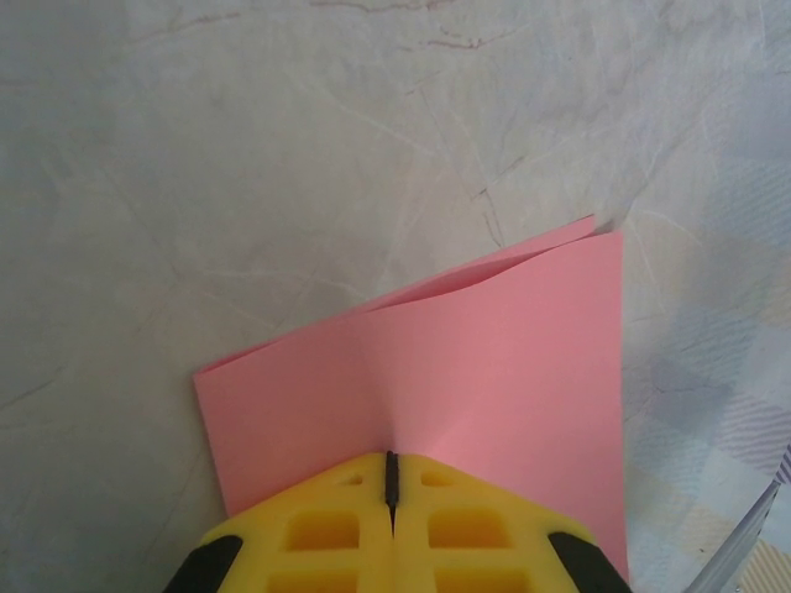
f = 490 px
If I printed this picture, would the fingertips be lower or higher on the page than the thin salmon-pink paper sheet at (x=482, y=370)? Lower.
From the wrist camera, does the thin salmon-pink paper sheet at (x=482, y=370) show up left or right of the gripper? Right.
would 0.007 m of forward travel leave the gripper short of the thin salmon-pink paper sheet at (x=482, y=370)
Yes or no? Yes.
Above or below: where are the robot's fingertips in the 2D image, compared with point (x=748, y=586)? Above.
